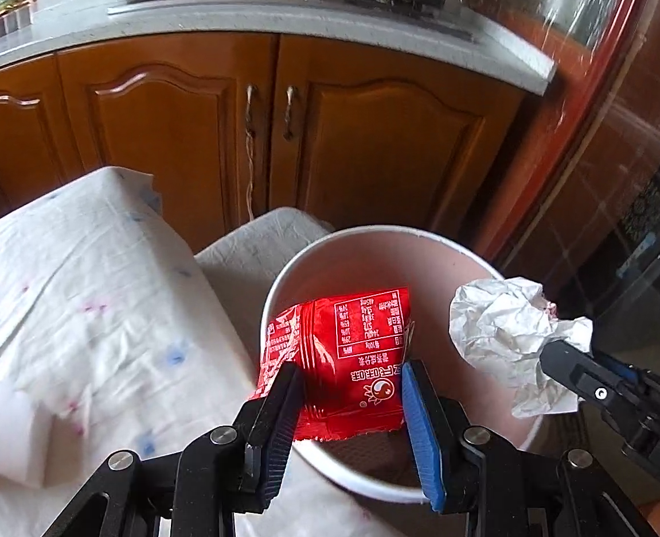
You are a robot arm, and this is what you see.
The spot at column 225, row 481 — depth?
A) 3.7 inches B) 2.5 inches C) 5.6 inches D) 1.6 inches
B
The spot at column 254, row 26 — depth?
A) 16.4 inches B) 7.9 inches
A
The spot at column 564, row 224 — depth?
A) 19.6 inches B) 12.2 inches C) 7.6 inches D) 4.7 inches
A
